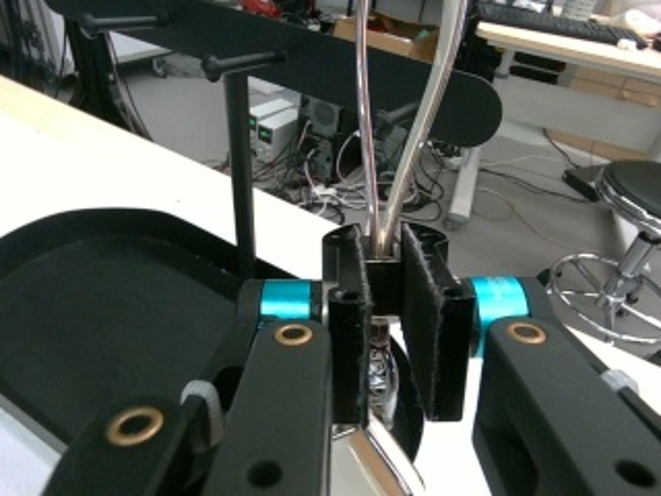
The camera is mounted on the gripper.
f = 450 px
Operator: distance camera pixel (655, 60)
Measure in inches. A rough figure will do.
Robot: Roughly 42 in.
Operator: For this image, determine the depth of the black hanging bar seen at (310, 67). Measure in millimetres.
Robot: Roughly 175 mm.
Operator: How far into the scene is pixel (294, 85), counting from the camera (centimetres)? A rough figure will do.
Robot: Roughly 18 cm.
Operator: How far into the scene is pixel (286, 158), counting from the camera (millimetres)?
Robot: Roughly 1634 mm.
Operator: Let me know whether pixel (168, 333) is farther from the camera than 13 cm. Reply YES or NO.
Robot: YES.
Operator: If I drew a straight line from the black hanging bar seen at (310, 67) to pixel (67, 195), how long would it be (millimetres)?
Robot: Roughly 300 mm.
